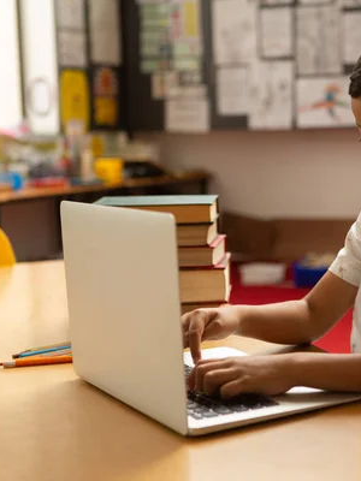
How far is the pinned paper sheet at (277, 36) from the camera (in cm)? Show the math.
Edges: (275, 7), (275, 58)
True span ≈ 29.8 cm
Apparent span = 58 − 7 = 51 px
Focal length ≈ 820 px
Distance from the camera = focal length × true span / apparent span = 820 × 29.8 / 51 = 479.1 cm
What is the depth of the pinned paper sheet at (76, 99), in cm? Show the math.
Edges: (62, 69), (64, 130)
True span ≈ 34.3 cm
Apparent span = √((64 − 62)² + (130 − 69)²) = 61 px
Distance from the camera = focal length × true span / apparent span = 820 × 34.3 / 61 = 461.1 cm
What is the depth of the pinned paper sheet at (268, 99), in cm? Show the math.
Edges: (272, 60), (270, 130)
True span ≈ 40.3 cm
Apparent span = √((272 − 270)² + (130 − 60)²) = 70 px
Distance from the camera = focal length × true span / apparent span = 820 × 40.3 / 70 = 472.1 cm
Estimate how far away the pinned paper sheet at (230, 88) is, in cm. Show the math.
Edges: (232, 66), (232, 116)
True span ≈ 29.5 cm
Apparent span = 116 − 66 = 50 px
Distance from the camera = focal length × true span / apparent span = 820 × 29.5 / 50 = 483.8 cm
